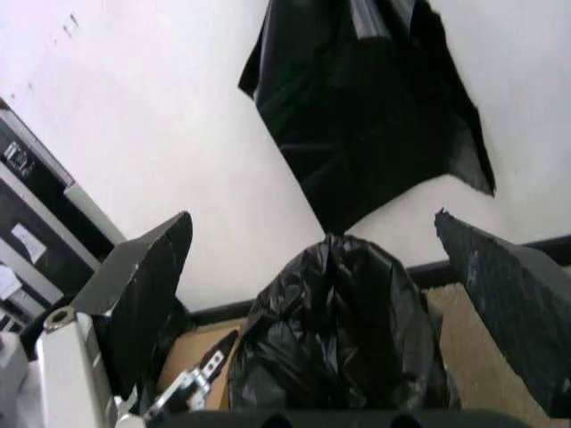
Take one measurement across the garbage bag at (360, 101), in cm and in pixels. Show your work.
True span ≈ 26.4 cm
Edge pixels: (267, 126), (459, 76)
Span in pixels = √((459 − 267)² + (126 − 76)²) = 198 px
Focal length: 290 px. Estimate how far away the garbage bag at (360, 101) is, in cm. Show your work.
Depth = focal length × true span ÷ span in pixels = 290 × 26.4 ÷ 198 = 38.7 cm
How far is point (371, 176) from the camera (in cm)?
50.3
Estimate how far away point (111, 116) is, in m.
0.625
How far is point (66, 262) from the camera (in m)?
1.128
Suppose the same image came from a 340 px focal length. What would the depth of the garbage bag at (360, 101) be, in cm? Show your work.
Depth = focal length × true span ÷ span in pixels = 340 × 26.4 ÷ 198 = 45.3 cm
